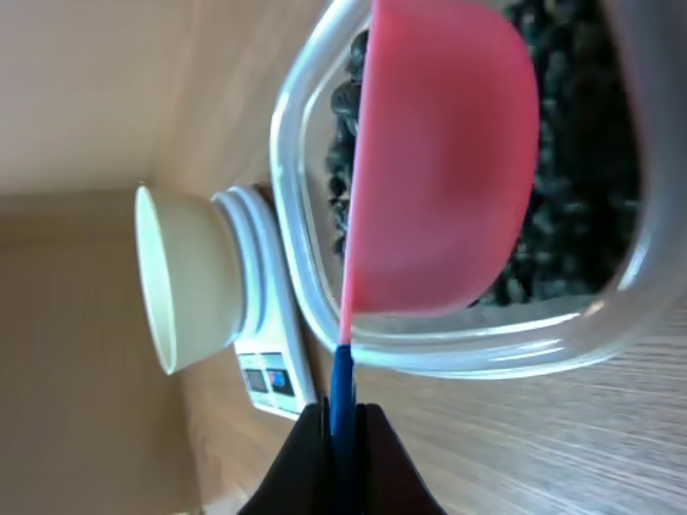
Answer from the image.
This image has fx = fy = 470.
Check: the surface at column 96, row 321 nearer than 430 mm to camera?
no
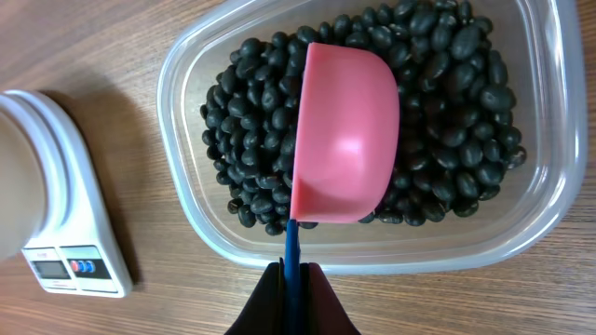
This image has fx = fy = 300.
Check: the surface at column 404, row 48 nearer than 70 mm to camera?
no
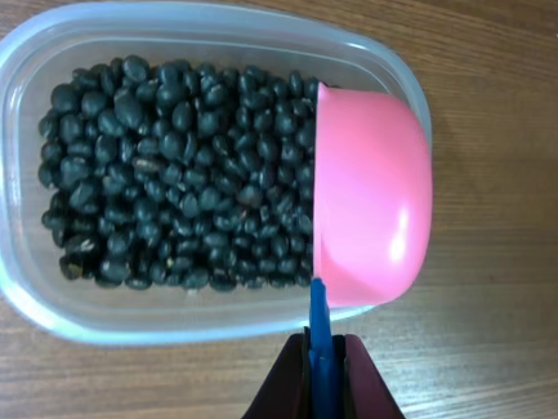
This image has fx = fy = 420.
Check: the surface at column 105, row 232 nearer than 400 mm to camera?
yes
